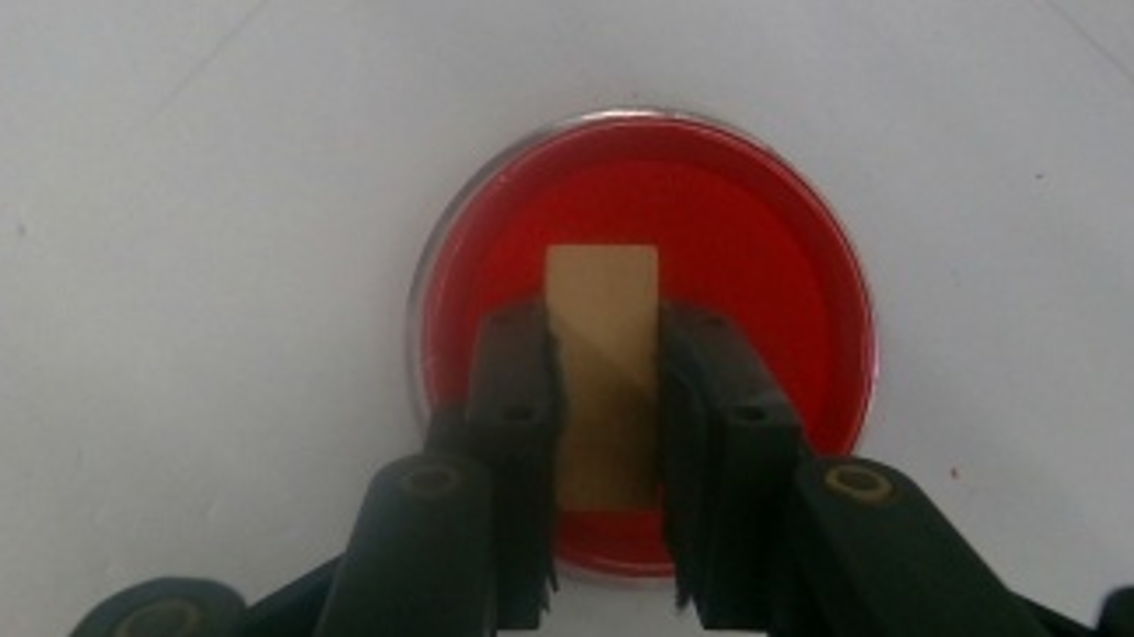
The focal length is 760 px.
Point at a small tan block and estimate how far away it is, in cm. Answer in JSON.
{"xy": [603, 358], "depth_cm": 9.8}
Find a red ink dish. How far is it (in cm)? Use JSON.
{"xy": [775, 253], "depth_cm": 13.1}
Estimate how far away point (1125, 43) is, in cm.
15.5
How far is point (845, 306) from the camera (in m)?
0.129
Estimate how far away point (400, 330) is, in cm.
13.5
